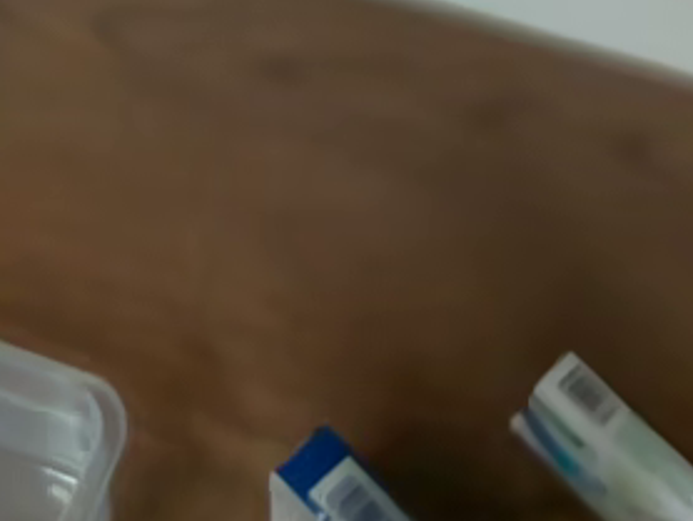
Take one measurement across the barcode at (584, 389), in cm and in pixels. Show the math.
Actual size ≈ 2.4 cm
Endpoints: (569, 373), (611, 416)
Apparent size = sqrt((611 - 569)^2 + (416 - 373)^2) = 60 px
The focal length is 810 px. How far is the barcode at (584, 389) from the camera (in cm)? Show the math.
Distance from the camera = focal length * actual size / apparent size = 810 * 2.4 / 60 = 32.4 cm
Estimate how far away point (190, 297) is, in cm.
40.4
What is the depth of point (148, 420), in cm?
36.6
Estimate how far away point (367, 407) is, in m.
0.38
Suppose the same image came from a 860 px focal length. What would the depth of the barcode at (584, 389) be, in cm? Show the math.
Distance from the camera = focal length * actual size / apparent size = 860 * 2.4 / 60 = 34.4 cm
